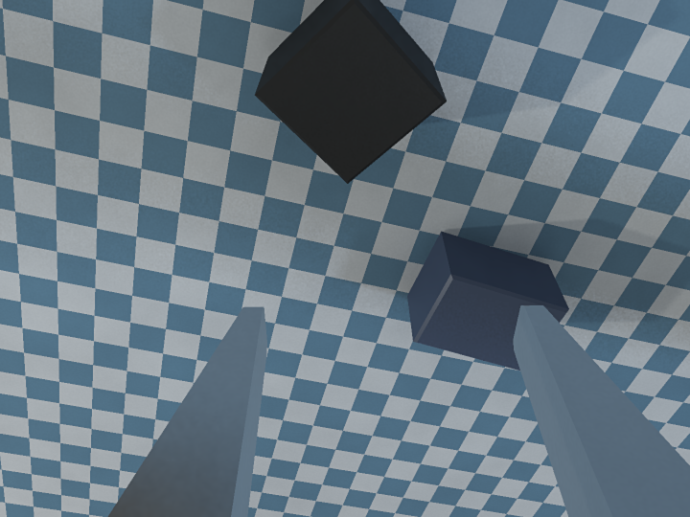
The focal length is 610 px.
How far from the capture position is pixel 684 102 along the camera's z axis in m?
0.21

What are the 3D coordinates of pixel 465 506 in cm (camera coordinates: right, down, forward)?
(6.6, 13.7, 33.7)

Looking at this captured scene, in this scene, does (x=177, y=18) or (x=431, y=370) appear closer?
(x=177, y=18)

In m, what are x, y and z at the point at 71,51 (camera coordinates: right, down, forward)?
(-0.088, -0.067, 0.197)

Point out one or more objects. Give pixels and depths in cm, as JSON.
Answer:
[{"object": "cube", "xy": [350, 83], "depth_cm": 16.5}, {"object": "block", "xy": [477, 299], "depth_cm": 21.6}]

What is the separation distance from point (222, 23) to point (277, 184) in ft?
0.19

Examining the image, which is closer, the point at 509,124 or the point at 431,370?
the point at 509,124

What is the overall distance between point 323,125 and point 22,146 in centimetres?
11.7

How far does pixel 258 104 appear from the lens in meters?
0.21

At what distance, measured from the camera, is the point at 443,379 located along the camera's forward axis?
281mm

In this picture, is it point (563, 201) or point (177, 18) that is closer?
point (177, 18)

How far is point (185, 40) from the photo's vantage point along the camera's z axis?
0.639 ft

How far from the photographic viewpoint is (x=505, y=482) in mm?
324

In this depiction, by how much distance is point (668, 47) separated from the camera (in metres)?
0.20

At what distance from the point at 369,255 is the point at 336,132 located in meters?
0.08

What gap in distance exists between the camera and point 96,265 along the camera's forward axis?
9.66 inches

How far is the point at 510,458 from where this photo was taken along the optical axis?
31.3 centimetres
